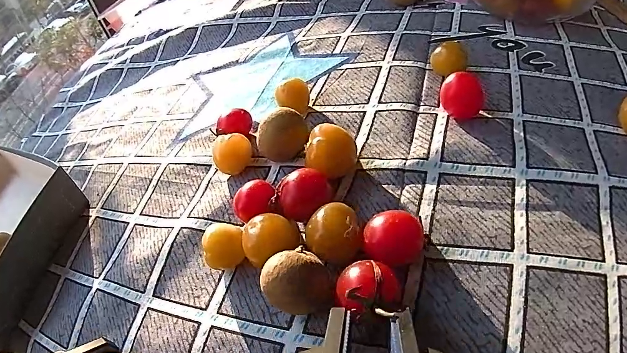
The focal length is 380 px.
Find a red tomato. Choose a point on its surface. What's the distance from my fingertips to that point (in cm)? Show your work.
Where the fingertips would meet: pixel (369, 329), depth ≈ 12.9 cm
Red tomato: pixel (392, 235), depth ≈ 13.4 cm
Ahead = object depth − fingertip depth = 13.4 − 12.9 = 0.5 cm
Right of the fingertips ≈ 0.8 cm
Down from the fingertips ≈ -3.2 cm
Straight-line distance = √(ahead² + right² + down²) = √(0.5² + 0.8² + (-3.2)²) = 3.3 cm
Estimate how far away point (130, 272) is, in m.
0.16
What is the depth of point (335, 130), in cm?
16.5
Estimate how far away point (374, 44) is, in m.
0.24
